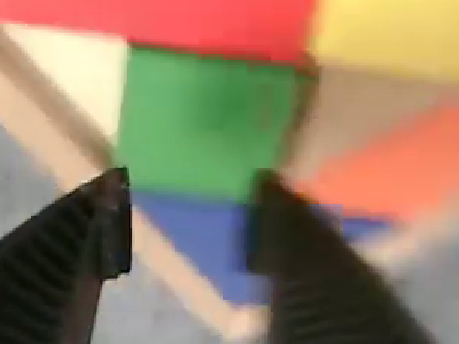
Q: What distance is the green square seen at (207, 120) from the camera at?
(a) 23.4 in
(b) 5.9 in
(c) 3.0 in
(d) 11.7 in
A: (b)
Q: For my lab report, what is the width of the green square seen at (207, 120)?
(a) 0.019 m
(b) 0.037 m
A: (b)
